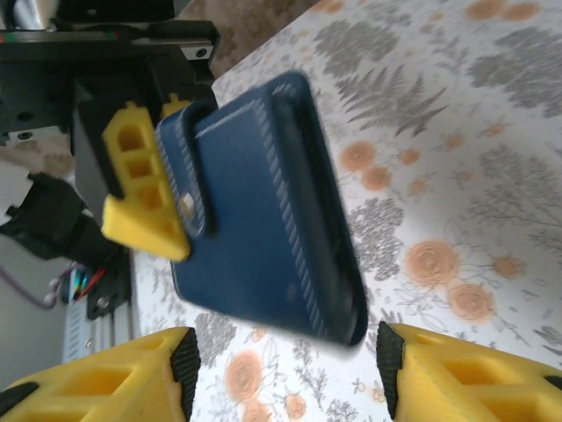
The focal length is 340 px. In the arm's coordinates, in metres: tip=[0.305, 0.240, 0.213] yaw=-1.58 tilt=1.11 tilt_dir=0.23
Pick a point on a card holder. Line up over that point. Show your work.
Card holder: pixel (263, 220)
Spot straight below the gripper: (297, 346)
Gap right in the image: about 0.001 m
Gap up in the image: about 0.030 m
Image right, in the arm's axes = (cos(yaw), sin(yaw)) = (cos(-1.58), sin(-1.58)) = (-0.009, -1.000)
Image up, in the arm's axes = (-sin(yaw), cos(yaw)) = (1.000, -0.009)
Move = gap right * image right + gap up * image up = 0.001 * (-0.009, -1.000) + 0.030 * (1.000, -0.009) = (0.030, -0.001) m
New position = tip + move = (0.305, 0.240) + (0.030, -0.001) = (0.335, 0.239) m
Distance to move = sqrt(0.030^2 + (-0.001)^2) = 0.030 m
Lined up to begin with (within 0.02 m)? 0.030 >= 0.02, so no
